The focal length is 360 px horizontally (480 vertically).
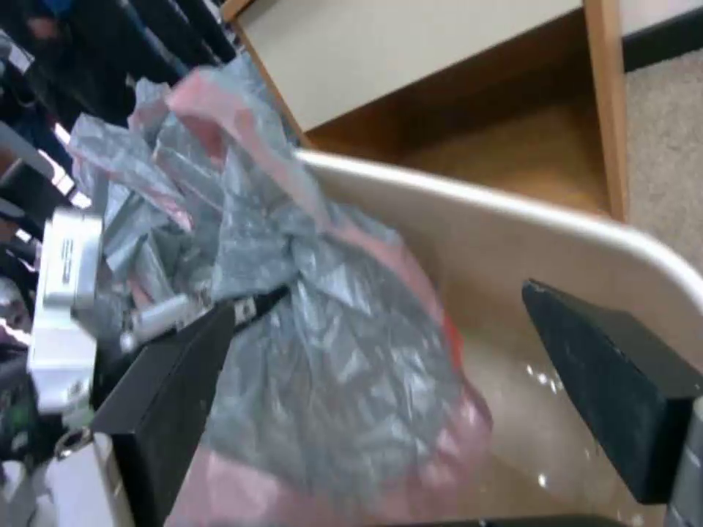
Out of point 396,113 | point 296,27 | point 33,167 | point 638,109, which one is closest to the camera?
point 296,27

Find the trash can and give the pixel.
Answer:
(512, 220)

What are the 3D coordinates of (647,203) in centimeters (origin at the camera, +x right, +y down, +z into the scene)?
(42.1, -6.2, 50.4)

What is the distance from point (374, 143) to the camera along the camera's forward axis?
710 millimetres

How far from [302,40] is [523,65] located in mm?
449

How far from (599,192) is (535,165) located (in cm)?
10.3

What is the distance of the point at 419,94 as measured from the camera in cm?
78.8

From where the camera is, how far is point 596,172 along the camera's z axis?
486 millimetres

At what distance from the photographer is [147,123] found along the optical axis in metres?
1.061

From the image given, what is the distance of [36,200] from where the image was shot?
180.3cm

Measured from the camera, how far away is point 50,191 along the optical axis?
72.86 inches

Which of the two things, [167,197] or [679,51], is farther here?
[167,197]

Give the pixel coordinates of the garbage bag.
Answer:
(321,352)

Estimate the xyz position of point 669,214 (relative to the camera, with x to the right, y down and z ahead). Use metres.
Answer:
(0.431, -0.049, 0.481)

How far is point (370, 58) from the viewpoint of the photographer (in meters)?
0.434

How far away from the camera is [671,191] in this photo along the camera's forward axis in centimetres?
49.5

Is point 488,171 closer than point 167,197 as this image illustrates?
Yes

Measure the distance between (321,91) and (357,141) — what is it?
180mm

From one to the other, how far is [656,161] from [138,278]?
0.946 m
